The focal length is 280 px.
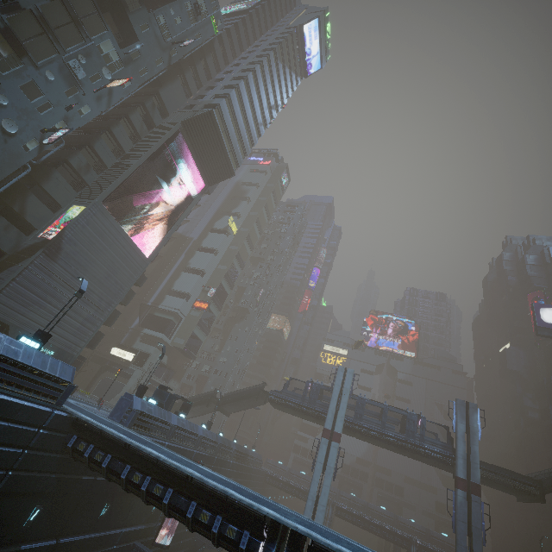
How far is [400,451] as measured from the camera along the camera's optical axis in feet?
111

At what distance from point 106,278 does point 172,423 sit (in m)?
15.8

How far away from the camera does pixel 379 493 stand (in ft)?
262

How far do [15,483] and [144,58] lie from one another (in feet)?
122

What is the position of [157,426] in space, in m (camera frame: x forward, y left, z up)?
(23.47, 10.08, -12.80)

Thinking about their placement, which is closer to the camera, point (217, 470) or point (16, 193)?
point (16, 193)

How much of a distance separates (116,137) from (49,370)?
25.6 metres

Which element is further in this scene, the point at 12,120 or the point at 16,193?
the point at 16,193

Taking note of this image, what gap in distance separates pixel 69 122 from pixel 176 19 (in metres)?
20.0

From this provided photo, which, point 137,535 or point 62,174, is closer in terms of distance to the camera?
point 137,535

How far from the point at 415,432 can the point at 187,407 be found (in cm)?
2687

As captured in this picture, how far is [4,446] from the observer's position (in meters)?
12.9

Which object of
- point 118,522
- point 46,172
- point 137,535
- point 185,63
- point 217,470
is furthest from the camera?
point 185,63

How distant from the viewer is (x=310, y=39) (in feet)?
184

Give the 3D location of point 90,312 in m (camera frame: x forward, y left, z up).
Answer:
(27.27, 18.28, -3.62)

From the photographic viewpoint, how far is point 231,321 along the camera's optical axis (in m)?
73.2

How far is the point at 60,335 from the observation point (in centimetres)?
2498

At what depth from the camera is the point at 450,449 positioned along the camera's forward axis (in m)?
31.1

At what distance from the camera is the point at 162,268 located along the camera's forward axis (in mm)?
59875

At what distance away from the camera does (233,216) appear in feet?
217

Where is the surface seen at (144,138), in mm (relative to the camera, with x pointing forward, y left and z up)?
(32688, 15578, 16293)

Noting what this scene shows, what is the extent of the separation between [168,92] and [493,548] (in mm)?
125446

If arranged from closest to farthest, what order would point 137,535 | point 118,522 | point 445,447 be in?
point 118,522 < point 137,535 < point 445,447
